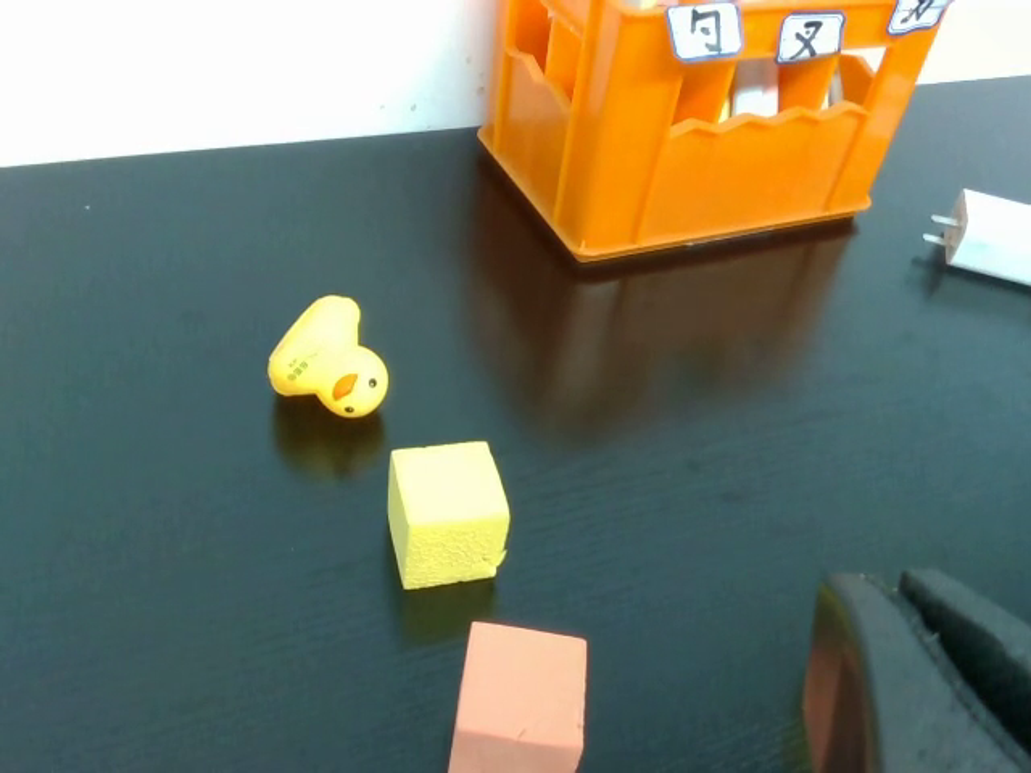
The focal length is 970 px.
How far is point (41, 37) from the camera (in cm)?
47.8
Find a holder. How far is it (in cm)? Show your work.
Position in the image: (709, 161)
Edge pixels: (479, 131), (894, 131)
Size in pixels = 894 - 479 = 415 px
Actual size ≈ 23.2 cm
Depth = focal length * actual size / size in pixels = 970 * 23.2 / 415 = 54.2 cm
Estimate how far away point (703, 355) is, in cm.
46.8
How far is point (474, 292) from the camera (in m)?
0.482
